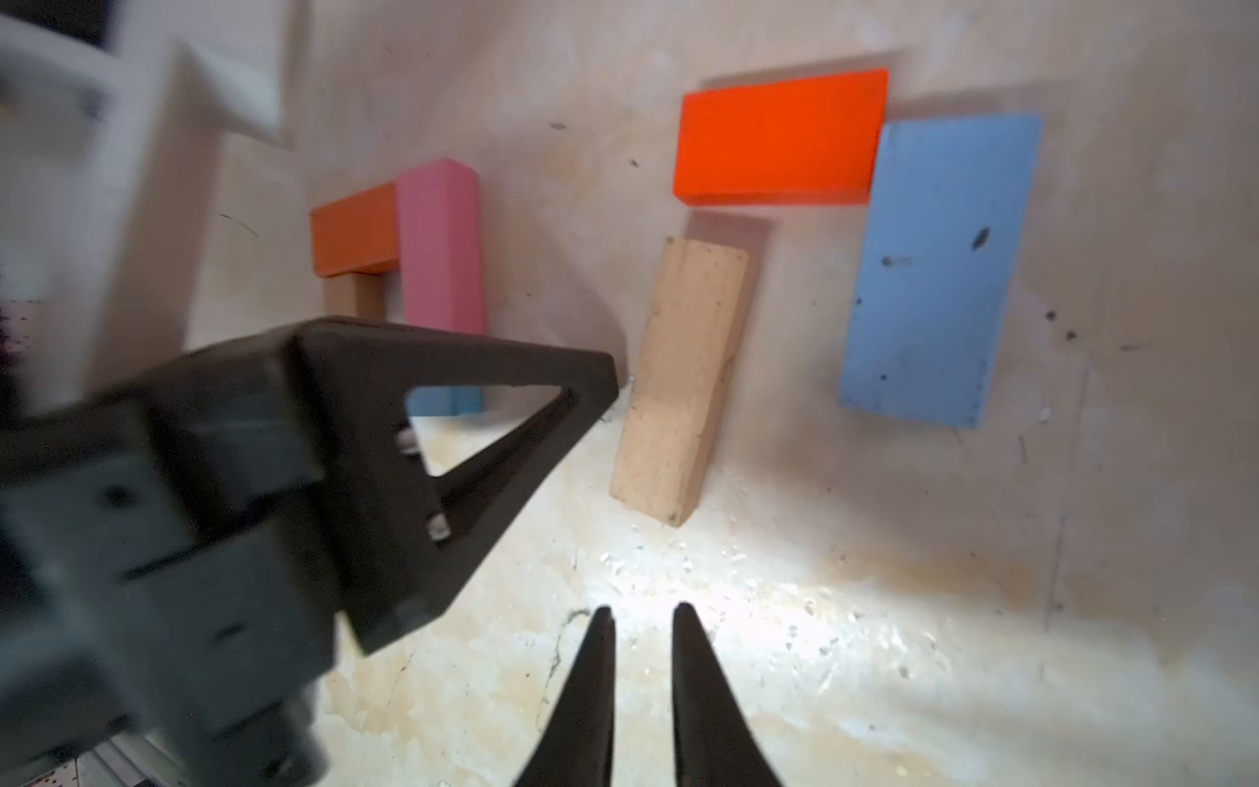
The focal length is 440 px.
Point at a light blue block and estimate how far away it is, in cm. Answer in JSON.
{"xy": [942, 273], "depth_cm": 9.5}
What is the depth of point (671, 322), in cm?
12.5
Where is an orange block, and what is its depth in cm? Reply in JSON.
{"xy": [781, 139], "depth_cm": 10.9}
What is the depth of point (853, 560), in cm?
12.0
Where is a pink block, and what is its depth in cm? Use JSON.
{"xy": [440, 250], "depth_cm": 16.3}
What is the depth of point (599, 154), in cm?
14.7
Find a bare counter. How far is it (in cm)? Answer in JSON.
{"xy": [919, 647], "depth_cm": 11.4}
